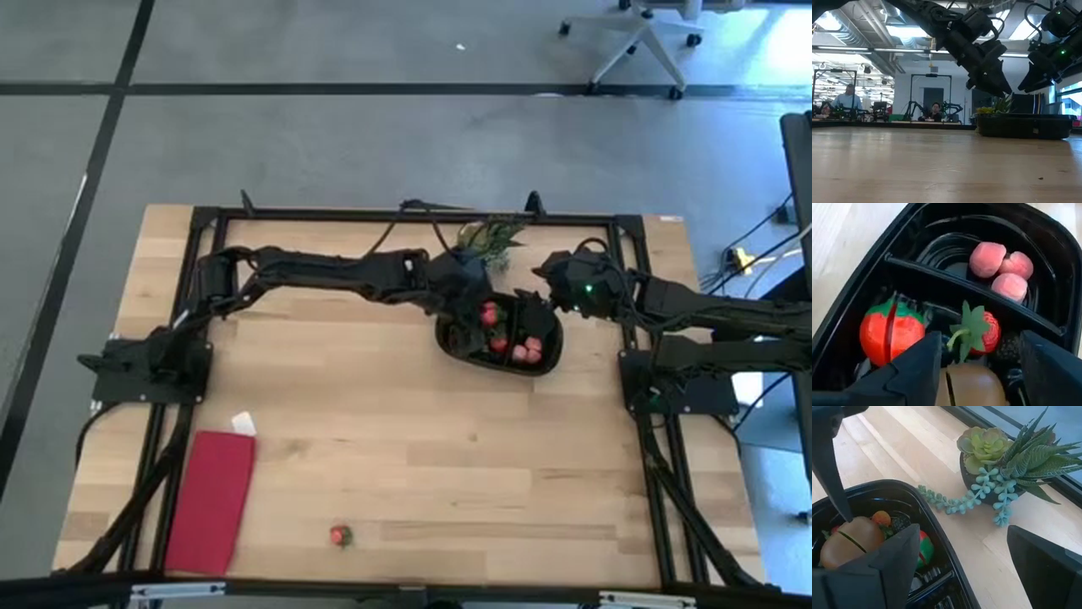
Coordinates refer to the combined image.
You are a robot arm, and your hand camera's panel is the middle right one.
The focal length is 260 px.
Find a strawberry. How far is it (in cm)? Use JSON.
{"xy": [981, 332], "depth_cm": 18.2}
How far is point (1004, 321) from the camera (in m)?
0.19
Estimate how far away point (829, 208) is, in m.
0.25
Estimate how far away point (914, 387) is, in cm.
6.2
